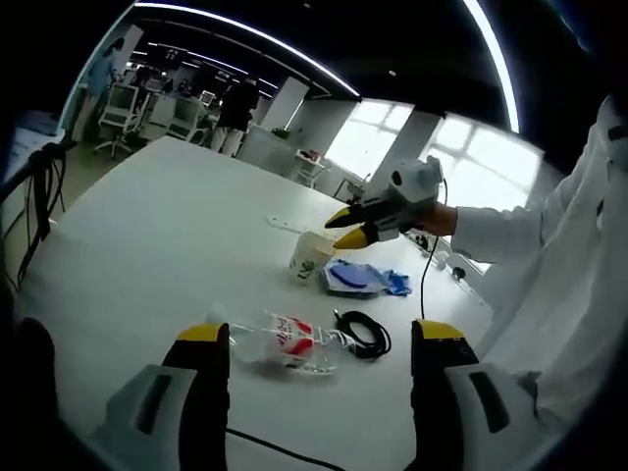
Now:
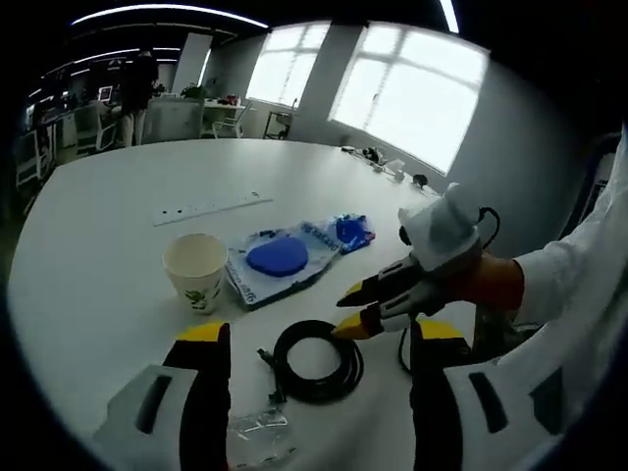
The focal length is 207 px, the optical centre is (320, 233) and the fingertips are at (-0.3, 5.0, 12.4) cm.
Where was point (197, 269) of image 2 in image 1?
[321, 247]
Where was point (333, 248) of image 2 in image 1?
[383, 284]
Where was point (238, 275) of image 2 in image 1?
[326, 273]
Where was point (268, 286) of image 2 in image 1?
[342, 286]
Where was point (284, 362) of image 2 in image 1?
[347, 325]
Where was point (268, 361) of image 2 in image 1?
[339, 318]
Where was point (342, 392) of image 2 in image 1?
[376, 354]
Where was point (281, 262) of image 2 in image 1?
[351, 278]
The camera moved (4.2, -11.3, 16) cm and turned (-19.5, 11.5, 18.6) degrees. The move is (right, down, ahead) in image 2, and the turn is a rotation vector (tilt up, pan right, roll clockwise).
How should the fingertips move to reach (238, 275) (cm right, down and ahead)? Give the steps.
In image 1: (326, 273)
Lens distortion: small
Corrected for the turn = (326, 273) rotated by (19.5, -11.5, -18.6) degrees = (286, 206)
Shift in y = 206 − 275 = -69 px
Pixels from centre = 206 − 233 = -27 px
Depth = (focal length × move down − pixels from centre × move ahead) ÷ shift = (207 × (-11.3) − (-27) × 16) ÷ (-69) = (-2339.1 − (-432)) ÷ (-69) = -1907.1 ÷ (-69) = 27.6 cm
Right of the camera ≈ -11.7 cm
Down from the camera ≈ 6.0 cm
From the fingertips = (right, down, depth) − fingertips = (-11.7, 6.0, 27.6) − (-0.3, 5.0, 12.4) = (-11.4, 1.0, 15.2) cm
If I closed now, would that point be between the fingertips? no
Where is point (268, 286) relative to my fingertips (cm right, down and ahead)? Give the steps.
In image 1: (342, 286)
Lens distortion: small
Corrected for the turn = (342, 286) rotated by (19.5, -11.5, -18.6) degrees = (305, 212)
Shift in y = 212 − 286 = -74 px
Pixels from centre = 212 − 233 = -21 px
Depth = (focal length × move down − pixels from centre × move ahead) ÷ shift = (207 × (-11.3) − (-21) × 16) ÷ (-74) = (-2339.1 − (-336)) ÷ (-74) = -2003.1 ÷ (-74) = 27.1 cm
Right of the camera ≈ -7.1 cm
Down from the camera ≈ 7.2 cm
From the fingertips = (right, down, depth) − fingertips = (-7.1, 7.2, 27.1) − (-0.3, 5.0, 12.4) = (-6.8, 2.2, 14.7) cm
If I closed now, would that point be between the fingertips? no
